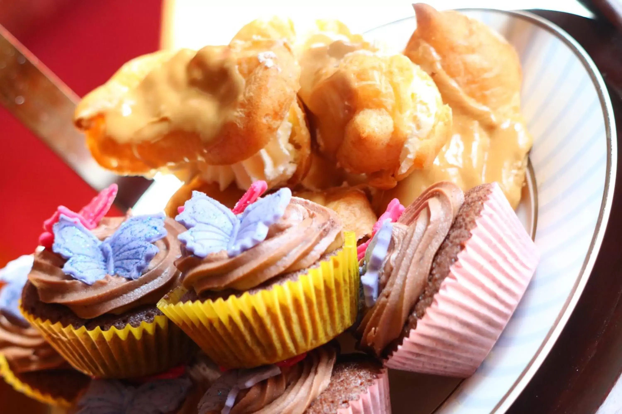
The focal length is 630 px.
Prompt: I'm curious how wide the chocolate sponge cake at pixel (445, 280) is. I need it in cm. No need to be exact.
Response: 7 centimeters

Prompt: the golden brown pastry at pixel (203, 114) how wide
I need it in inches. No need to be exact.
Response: 2 inches

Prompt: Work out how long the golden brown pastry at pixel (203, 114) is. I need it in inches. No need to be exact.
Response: 4 inches

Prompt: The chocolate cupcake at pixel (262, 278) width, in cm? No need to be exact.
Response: 7 centimeters

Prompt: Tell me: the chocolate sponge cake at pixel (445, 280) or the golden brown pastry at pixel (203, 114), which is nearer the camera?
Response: the chocolate sponge cake

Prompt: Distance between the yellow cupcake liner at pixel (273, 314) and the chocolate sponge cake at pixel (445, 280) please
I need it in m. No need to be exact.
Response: 0.05 meters

